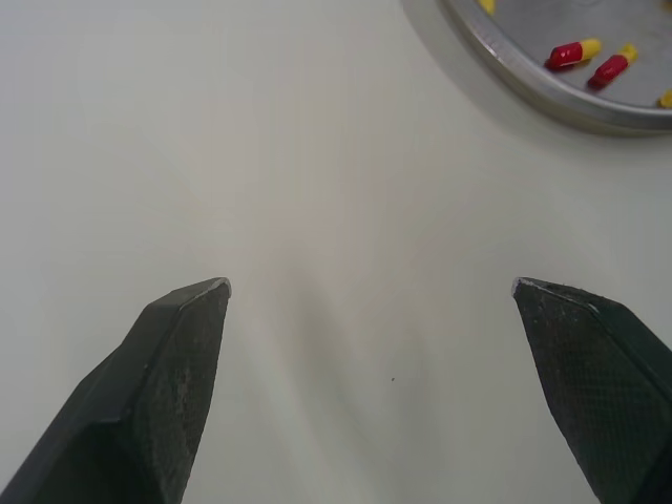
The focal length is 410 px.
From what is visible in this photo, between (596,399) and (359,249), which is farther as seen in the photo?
(359,249)

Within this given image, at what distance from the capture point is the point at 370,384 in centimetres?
14.6

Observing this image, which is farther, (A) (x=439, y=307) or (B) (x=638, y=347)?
(A) (x=439, y=307)

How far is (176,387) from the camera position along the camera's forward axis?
0.220 ft

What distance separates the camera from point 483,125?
168 millimetres

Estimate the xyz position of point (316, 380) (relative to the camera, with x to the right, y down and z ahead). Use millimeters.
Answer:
(-7, 46, 148)

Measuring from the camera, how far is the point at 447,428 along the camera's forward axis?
0.451ft

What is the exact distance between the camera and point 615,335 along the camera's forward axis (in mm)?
67

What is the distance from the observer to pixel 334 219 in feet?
0.528

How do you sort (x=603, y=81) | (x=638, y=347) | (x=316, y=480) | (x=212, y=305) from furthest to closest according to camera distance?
(x=603, y=81)
(x=316, y=480)
(x=212, y=305)
(x=638, y=347)

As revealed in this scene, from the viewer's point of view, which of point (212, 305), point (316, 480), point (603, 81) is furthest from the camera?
point (603, 81)

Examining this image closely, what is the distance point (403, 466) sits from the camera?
0.138 metres

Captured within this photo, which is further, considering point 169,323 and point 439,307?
point 439,307

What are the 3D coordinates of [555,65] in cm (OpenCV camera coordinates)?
(9.0, -7.7, 16.8)

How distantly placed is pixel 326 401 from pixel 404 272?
5.5cm

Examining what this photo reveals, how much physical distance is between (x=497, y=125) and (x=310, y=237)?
0.089 meters

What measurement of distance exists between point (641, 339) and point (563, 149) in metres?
0.120

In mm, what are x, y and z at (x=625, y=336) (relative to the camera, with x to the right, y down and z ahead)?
(47, 14, 67)

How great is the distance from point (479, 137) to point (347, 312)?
88 mm

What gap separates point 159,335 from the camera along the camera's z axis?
0.216ft

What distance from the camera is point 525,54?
0.522 feet

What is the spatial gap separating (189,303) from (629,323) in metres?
0.077

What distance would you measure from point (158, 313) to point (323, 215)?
0.097m
